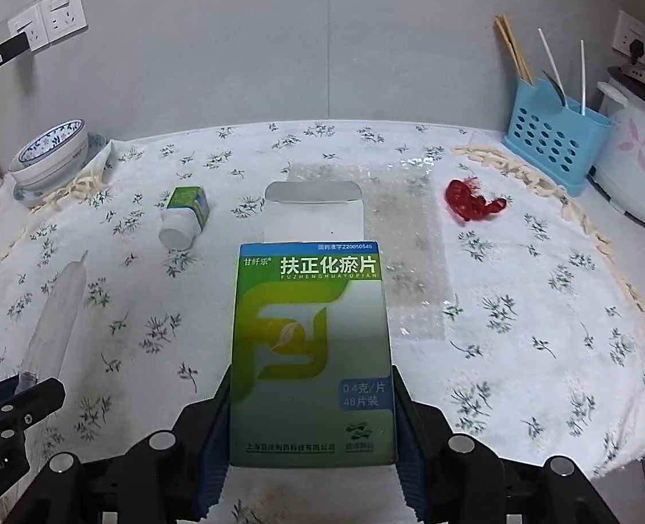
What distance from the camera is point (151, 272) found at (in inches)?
13.33

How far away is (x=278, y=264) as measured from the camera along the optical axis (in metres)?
0.116

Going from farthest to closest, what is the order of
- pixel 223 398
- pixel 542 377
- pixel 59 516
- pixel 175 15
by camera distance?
pixel 175 15 > pixel 542 377 > pixel 223 398 > pixel 59 516

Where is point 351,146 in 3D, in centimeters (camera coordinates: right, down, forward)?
(4.3, -16.8, 49.5)

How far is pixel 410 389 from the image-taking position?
256 mm

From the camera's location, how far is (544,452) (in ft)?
0.685

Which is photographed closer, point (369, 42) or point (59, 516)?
point (59, 516)

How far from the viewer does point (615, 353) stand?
0.263 metres

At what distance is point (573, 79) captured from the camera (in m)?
0.454

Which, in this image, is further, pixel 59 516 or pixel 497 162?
pixel 497 162

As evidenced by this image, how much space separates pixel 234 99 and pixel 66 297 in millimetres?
436

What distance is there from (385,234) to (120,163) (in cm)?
44.1

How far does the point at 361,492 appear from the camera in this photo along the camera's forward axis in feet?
0.663

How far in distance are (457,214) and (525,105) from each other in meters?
0.248

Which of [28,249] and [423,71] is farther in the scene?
[423,71]

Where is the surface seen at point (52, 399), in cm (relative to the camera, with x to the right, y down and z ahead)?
(-15.0, 7.3, 14.2)

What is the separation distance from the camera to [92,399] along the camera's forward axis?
0.242m

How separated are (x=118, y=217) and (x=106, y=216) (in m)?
0.023

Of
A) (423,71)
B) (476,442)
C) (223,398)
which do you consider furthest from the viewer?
(423,71)

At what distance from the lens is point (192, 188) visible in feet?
1.194

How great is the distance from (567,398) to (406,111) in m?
0.484

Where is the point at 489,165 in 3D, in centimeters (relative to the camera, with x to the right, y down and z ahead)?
(25.0, -14.9, 47.4)

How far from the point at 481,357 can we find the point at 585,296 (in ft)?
0.553
